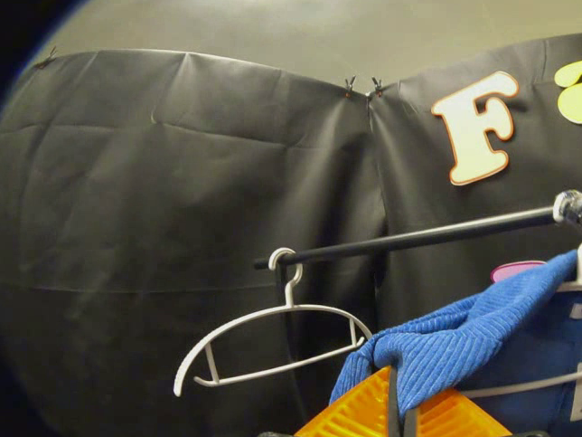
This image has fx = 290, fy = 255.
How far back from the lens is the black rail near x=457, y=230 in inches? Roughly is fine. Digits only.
9

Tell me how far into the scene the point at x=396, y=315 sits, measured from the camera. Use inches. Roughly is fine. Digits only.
28

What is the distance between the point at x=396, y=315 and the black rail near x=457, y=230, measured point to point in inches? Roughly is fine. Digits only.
23

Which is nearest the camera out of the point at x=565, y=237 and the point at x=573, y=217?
point at x=573, y=217

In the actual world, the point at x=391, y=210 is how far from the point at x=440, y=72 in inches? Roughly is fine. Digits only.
22

